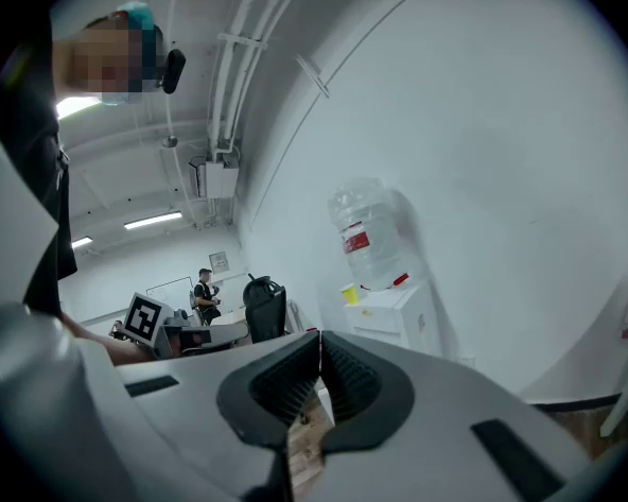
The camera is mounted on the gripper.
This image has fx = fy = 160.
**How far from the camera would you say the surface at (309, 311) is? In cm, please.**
169 cm

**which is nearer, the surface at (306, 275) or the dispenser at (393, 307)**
the dispenser at (393, 307)

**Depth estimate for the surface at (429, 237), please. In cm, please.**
57 cm

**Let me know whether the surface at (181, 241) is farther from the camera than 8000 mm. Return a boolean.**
false

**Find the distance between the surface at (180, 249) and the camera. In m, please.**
3.41 m

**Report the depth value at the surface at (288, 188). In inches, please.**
57 in

